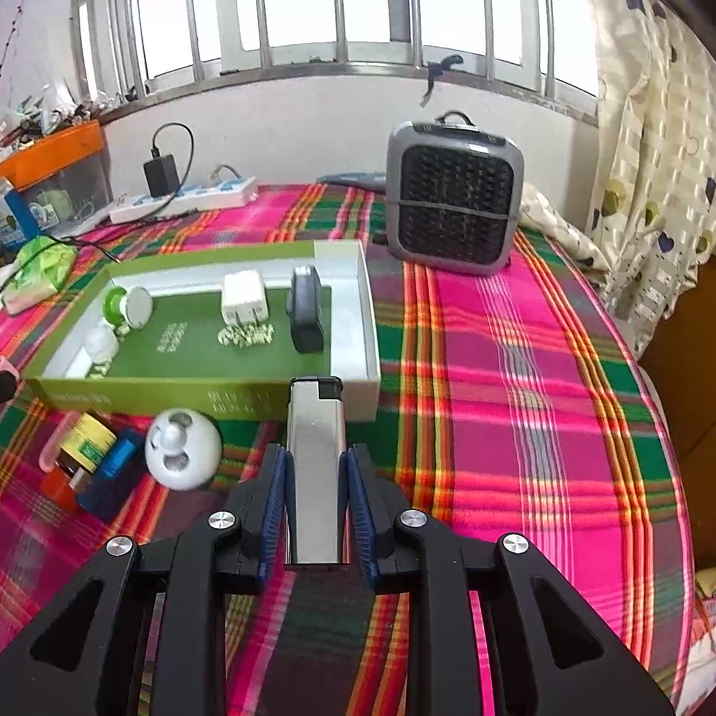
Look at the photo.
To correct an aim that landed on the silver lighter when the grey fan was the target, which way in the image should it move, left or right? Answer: Right
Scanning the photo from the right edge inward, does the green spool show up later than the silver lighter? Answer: Yes
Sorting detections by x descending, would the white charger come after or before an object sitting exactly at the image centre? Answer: After
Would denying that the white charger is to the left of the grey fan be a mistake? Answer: Yes
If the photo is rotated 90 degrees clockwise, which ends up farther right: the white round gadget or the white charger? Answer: The white charger
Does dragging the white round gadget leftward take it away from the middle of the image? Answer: Yes
